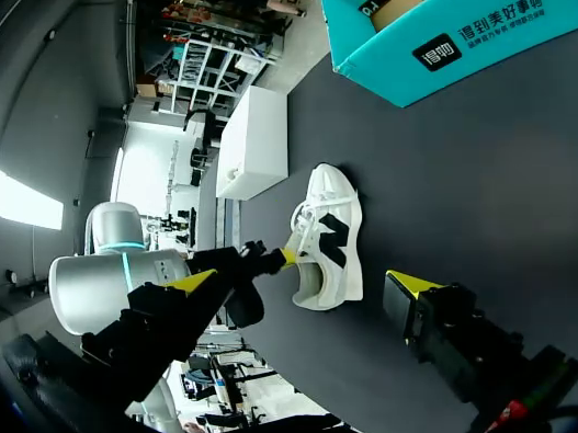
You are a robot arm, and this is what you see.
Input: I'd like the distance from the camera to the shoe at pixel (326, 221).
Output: 0.408 m
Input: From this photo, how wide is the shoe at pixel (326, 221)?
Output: 0.121 m
